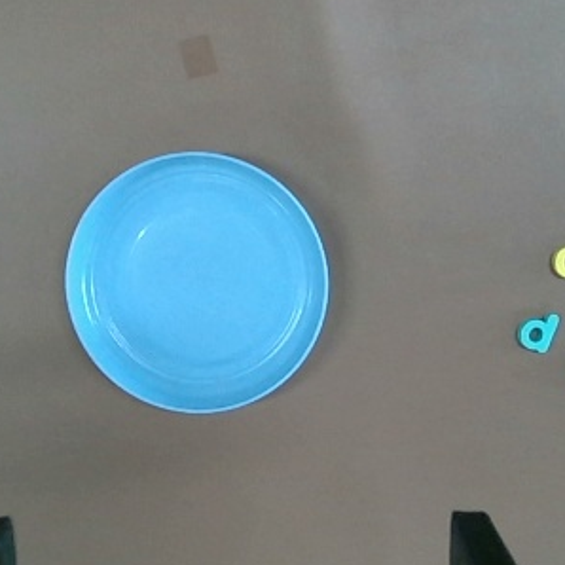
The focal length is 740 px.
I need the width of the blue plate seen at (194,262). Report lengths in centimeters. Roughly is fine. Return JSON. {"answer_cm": 20}
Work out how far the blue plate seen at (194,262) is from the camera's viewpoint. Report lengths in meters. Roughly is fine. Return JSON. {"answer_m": 0.57}
